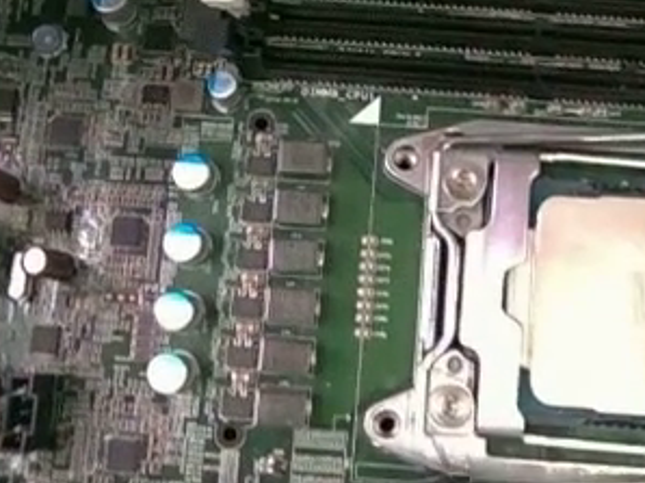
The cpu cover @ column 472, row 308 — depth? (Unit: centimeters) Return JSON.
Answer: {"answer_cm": 17.5}
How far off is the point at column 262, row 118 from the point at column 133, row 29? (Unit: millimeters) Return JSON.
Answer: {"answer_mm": 36}
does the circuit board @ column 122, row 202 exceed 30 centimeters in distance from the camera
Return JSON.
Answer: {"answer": false}
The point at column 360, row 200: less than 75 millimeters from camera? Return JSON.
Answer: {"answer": false}
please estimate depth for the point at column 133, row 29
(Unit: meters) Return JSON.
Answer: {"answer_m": 0.194}
